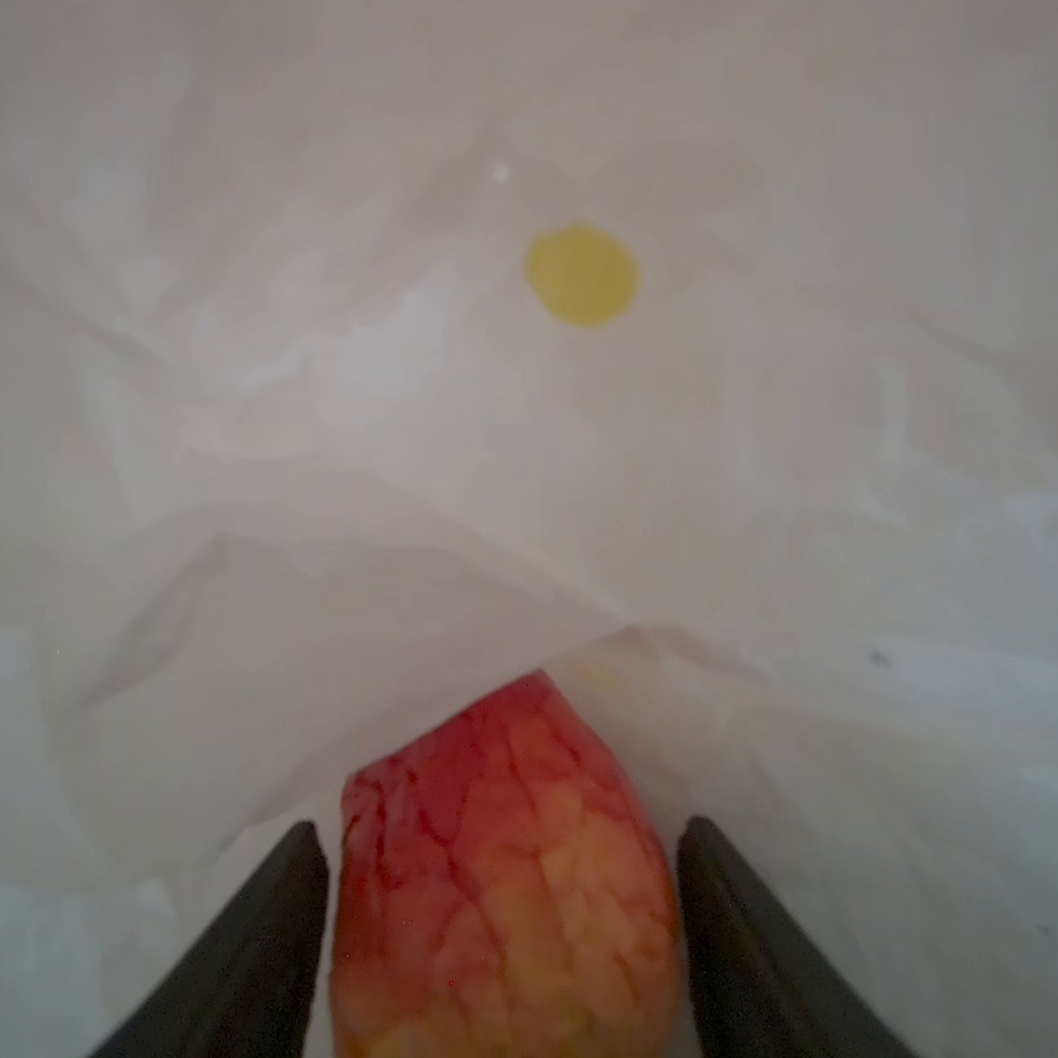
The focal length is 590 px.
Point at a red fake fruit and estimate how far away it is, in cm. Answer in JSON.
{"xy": [510, 901], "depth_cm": 8.1}
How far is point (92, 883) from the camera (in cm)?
14.3
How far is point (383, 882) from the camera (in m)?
0.087
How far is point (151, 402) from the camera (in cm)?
16.3
